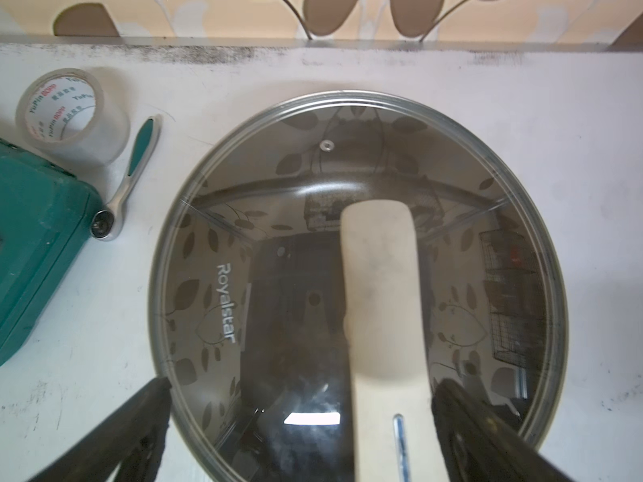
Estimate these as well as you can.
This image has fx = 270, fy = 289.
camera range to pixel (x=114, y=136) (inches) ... 11.6
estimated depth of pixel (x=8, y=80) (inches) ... 12.7
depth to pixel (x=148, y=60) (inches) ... 13.6
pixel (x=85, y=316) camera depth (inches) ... 10.6
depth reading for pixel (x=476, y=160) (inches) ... 9.4
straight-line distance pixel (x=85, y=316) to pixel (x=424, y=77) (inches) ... 19.2
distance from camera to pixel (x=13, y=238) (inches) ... 9.0
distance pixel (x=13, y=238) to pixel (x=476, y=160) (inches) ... 16.5
